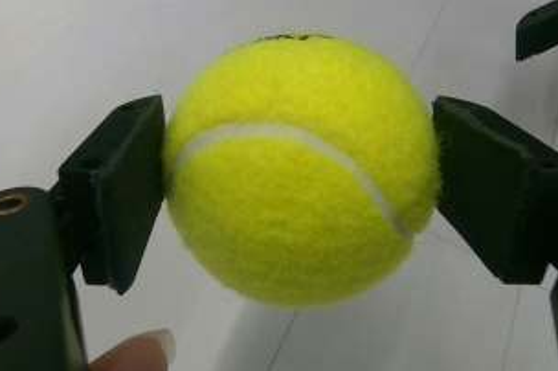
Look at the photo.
To grasp the tennis ball at (301, 153), the gripper must open about 5 centimeters.
